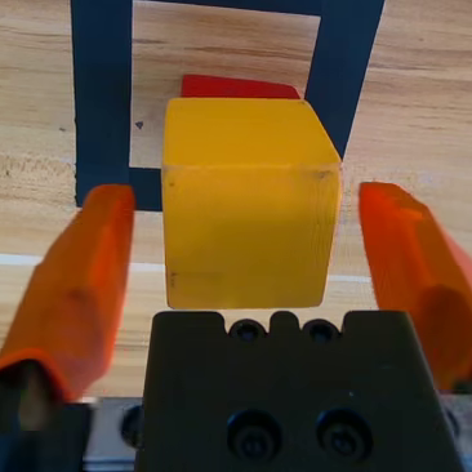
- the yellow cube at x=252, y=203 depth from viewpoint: 11.1 centimetres.
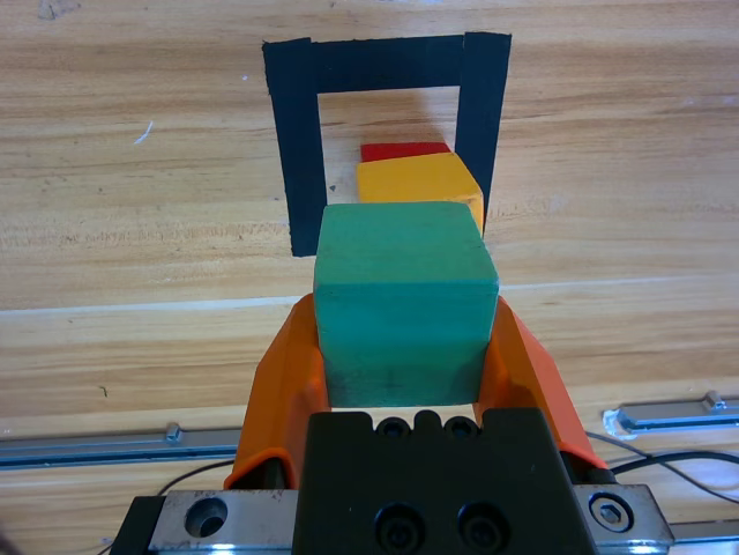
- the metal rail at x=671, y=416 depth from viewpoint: 32.2 centimetres.
